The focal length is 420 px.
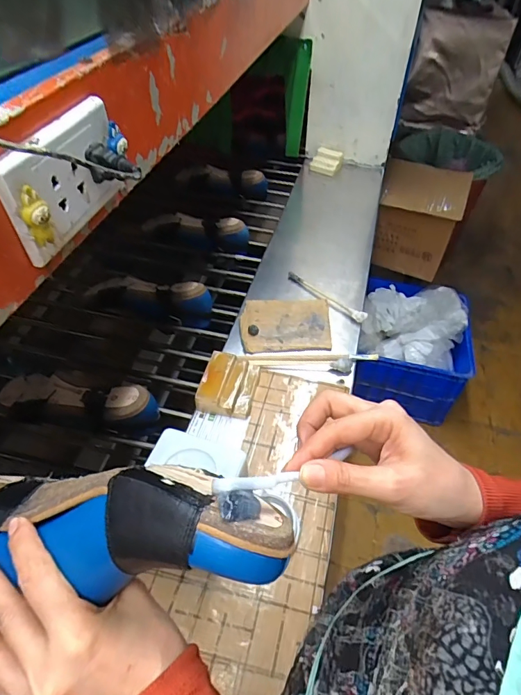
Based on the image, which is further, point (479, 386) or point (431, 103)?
point (431, 103)

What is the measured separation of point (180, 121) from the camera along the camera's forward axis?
467mm

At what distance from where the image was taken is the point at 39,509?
262mm

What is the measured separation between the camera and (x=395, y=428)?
0.261 m

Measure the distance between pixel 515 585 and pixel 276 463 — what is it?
1.426 ft

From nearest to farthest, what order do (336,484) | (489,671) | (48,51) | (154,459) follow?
(489,671) < (336,484) < (48,51) < (154,459)

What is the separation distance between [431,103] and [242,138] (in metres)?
1.297

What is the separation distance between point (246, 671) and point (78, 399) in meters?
0.438

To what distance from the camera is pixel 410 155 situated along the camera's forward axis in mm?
2279

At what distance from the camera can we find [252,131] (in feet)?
4.469

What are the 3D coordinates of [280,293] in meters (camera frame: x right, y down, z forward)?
(0.045, -0.112, 0.867)

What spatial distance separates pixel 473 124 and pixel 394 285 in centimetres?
122.8

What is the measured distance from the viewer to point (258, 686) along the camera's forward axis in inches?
17.32

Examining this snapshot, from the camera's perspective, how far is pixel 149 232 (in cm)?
102.0

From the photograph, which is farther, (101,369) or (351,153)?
(351,153)

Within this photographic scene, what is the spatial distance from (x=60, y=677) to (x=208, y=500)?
0.114 m

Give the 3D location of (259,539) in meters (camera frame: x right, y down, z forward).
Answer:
(0.000, 0.094, 0.206)

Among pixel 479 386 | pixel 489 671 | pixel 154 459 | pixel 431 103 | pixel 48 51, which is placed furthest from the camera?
pixel 431 103

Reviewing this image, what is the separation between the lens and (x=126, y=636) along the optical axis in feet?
0.791

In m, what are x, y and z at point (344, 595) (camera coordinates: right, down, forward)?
(0.080, 0.232, 0.388)

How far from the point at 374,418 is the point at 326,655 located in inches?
7.43

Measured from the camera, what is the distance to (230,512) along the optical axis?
0.677 ft

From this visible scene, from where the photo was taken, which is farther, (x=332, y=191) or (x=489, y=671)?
(x=332, y=191)
